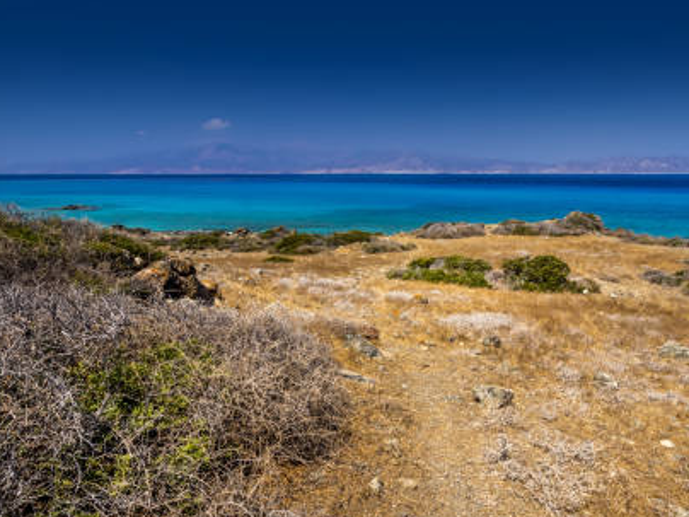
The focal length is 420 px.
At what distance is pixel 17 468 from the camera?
3.52m

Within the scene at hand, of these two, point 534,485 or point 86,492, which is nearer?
point 86,492

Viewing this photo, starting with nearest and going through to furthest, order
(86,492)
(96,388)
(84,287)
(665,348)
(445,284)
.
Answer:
(86,492) < (96,388) < (84,287) < (665,348) < (445,284)

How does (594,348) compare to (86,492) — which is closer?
(86,492)

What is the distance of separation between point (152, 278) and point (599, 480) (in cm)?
929

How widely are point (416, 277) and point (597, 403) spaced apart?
11.9 meters

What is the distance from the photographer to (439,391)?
305 inches

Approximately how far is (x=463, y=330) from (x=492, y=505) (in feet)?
21.4

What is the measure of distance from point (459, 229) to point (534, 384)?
36.0 meters

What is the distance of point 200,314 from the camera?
677cm

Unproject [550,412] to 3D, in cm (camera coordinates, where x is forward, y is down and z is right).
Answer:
(671, 265, 355)

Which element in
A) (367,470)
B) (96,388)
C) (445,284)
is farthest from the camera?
(445,284)

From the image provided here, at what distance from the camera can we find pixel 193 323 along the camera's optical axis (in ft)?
20.6

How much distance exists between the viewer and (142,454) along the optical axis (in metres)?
4.05

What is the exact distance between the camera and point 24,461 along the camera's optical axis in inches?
138

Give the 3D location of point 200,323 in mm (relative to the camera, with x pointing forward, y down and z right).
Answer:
(6461, 983, -2084)

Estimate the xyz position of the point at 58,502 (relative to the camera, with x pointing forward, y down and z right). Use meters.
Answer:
(3.44, 1.90, -2.17)

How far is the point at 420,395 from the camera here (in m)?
7.61

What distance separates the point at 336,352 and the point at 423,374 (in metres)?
1.93

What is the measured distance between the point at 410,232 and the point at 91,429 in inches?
1742

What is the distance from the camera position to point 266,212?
241ft

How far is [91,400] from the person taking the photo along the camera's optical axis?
438 centimetres

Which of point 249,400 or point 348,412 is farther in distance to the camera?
point 348,412
